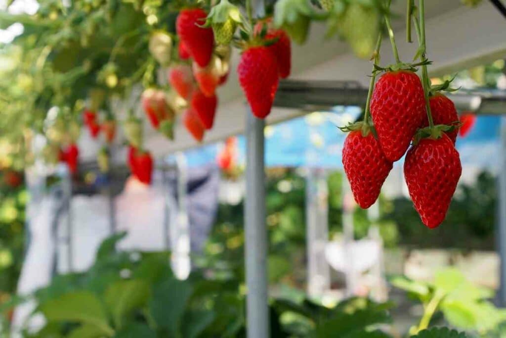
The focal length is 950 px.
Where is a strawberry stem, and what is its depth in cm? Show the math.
Location: (373, 79)
Opposite edges: (364, 123), (380, 32)
Apparent size = sqrt((380 - 364)^2 + (123 - 32)^2) = 92 px
Physical size ≈ 5.1 cm
Distance from the camera = focal length * physical size / apparent size = 950 * 5.1 / 92 = 52.7 cm
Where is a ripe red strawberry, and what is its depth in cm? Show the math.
Location: (433, 177)
Opposite edges: (429, 227), (435, 139)
Apparent size = sqrt((435 - 429)^2 + (227 - 139)^2) = 88 px
Physical size ≈ 4.9 cm
Distance from the camera = focal length * physical size / apparent size = 950 * 4.9 / 88 = 52.9 cm
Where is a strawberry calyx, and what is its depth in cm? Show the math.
Location: (401, 66)
Opposite edges: (373, 71), (431, 63)
Apparent size = sqrt((431 - 373)^2 + (71 - 63)^2) = 59 px
Physical size ≈ 3.3 cm
Distance from the camera = focal length * physical size / apparent size = 950 * 3.3 / 59 = 53.1 cm
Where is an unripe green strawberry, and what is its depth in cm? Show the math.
Location: (161, 46)
Opposite edges: (158, 30), (164, 65)
Apparent size = sqrt((164 - 158)^2 + (65 - 30)^2) = 36 px
Physical size ≈ 3.0 cm
Distance from the camera = focal length * physical size / apparent size = 950 * 3.0 / 36 = 79.2 cm
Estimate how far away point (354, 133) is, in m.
0.549
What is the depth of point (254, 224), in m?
0.794
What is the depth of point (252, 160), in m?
0.794
